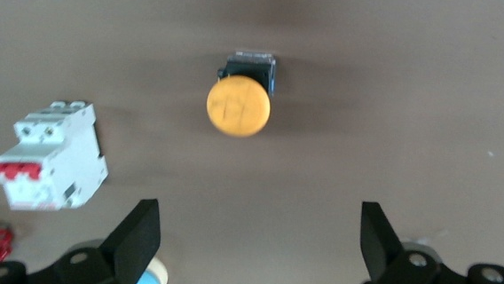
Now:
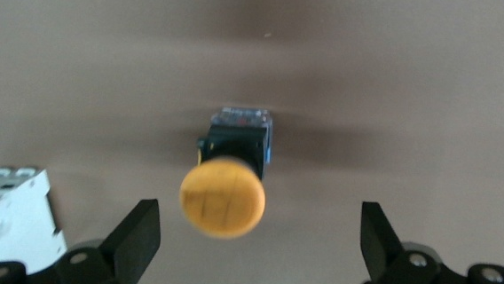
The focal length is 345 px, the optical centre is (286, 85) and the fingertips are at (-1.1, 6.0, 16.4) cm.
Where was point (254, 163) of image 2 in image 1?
[262, 84]
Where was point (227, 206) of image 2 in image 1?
[242, 109]
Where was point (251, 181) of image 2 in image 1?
[260, 91]
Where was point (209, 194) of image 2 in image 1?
[229, 100]
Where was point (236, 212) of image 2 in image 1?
[249, 114]
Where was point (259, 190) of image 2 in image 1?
[266, 98]
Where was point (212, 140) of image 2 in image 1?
[229, 71]
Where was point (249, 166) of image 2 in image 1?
[258, 83]
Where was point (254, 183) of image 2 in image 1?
[262, 92]
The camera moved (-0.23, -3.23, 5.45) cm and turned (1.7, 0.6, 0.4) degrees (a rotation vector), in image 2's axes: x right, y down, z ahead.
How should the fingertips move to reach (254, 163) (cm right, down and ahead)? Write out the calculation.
Same point in image 1: (262, 84)
Lens distortion: small
Corrected for the turn = (262, 84) rotated by (-1.7, -0.6, -0.4) degrees = (258, 94)
Disparity in y = 94 − 163 = -69 px
Pixels from centre = 94 − 85 = 9 px
Depth = (focal length × move down − pixels from centre × move ahead) ÷ disparity = (345 × (-3.23) − 9 × 5.45) ÷ (-69) = (-1114.35 − 49.05) ÷ (-69) = -1163.4 ÷ (-69) = 16.9 cm
Right of the camera = (x − centre x) × depth ÷ focal length = (254 − 286) × 16.9 ÷ 345 = -1.6 cm
Down from the camera = (y − centre y) × depth ÷ focal length = (163 − 85) × 16.9 ÷ 345 = 3.8 cm
From the fingertips = (right, down, depth) − fingertips = (-1.6, 3.8, 16.9) − (-1.1, 6.0, 16.4) = (-0.5, -2.2, 0.5) cm
Between the fingers? no
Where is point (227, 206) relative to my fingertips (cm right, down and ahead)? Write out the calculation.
Same point in image 1: (242, 109)
Lens distortion: small
Corrected for the turn = (242, 109) rotated by (-1.7, -0.6, -0.4) degrees = (238, 120)
Disparity in y = 120 − 206 = -86 px
Pixels from centre = 120 − 85 = 35 px
Depth = (focal length × move down − pixels from centre × move ahead) ÷ disparity = (345 × (-3.23) − 35 × 5.45) ÷ (-86) = (-1114.35 − 190.75) ÷ (-86) = -1305.1 ÷ (-86) = 15.2 cm
Right of the camera = (x − centre x) × depth ÷ focal length = (227 − 286) × 15.2 ÷ 345 = -2.6 cm
Down from the camera = (y − centre y) × depth ÷ focal length = (206 − 85) × 15.2 ÷ 345 = 5.3 cm
From the fingertips = (right, down, depth) − fingertips = (-2.6, 5.3, 15.2) − (-1.1, 6.0, 16.4) = (-1.5, -0.7, -1.2) cm
Between the fingers? yes
